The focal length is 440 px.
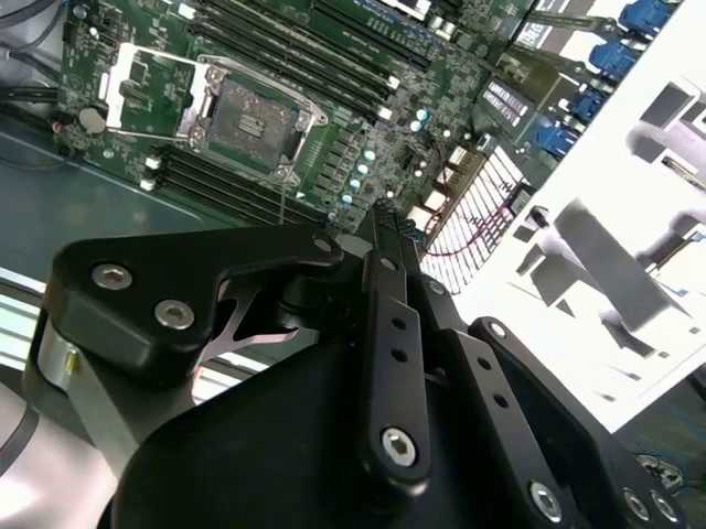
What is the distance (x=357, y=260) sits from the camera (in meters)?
0.127

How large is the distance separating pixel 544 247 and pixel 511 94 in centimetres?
18.4

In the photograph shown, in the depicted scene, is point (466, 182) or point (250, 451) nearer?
point (250, 451)

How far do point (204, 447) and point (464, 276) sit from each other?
0.206 metres

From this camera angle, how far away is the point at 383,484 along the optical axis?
2.27 inches

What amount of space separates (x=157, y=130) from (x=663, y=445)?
2263mm

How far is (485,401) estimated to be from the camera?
80mm

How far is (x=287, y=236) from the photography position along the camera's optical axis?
0.111 m

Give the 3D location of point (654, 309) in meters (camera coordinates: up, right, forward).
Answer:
(-0.029, 0.188, 0.269)

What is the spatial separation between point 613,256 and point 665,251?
10.7 cm

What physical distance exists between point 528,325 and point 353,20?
0.337 metres

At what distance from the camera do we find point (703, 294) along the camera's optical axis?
0.429 m

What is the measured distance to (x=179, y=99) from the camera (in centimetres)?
33.1

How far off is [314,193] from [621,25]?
0.231 metres

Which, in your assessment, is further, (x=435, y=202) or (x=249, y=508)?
(x=435, y=202)

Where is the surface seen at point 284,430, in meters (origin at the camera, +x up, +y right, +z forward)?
(-0.025, -0.010, 0.066)

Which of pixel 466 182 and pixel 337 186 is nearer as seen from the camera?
pixel 466 182

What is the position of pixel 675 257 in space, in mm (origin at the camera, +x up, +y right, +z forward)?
(4, 288, 384)

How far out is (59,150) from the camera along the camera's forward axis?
1.142ft

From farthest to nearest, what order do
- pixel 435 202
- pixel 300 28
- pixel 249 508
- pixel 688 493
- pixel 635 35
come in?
1. pixel 688 493
2. pixel 435 202
3. pixel 300 28
4. pixel 635 35
5. pixel 249 508

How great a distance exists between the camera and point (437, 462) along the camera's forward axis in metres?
0.072

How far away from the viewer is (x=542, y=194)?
0.659 ft

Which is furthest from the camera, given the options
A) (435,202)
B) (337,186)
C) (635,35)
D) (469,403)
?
(337,186)
